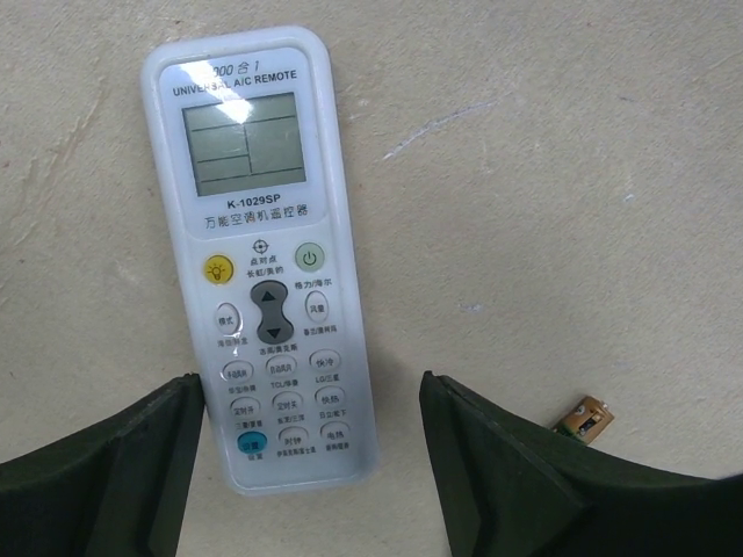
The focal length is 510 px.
- In 'from the camera, the dark battery located at (585,422) is on the ___ of the white remote control', which option is correct, left or right?
- Right
- Which side of the gripper, from the camera's view, would an incorrect description put the dark battery located at (585,422) on, left or right?
- Left
- If the camera swivels sideways, in which direction, left or right, is the white remote control lost before it is ever centred?
- Right
